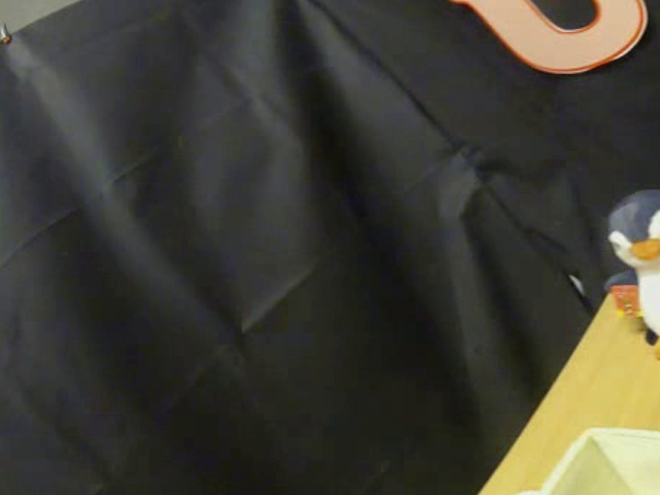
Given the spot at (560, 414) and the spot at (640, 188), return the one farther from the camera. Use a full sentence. Depth comparison of the spot at (560, 414) and the spot at (640, 188): the farther is the spot at (640, 188).
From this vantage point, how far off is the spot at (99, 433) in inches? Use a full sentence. From the lens, the spot at (99, 433) is about 26.7 in away.
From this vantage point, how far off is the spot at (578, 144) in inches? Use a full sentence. The spot at (578, 144) has a depth from the camera of 29.3 in.
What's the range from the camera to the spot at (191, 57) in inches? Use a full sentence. Measured from the camera, the spot at (191, 57) is 36.7 in away.
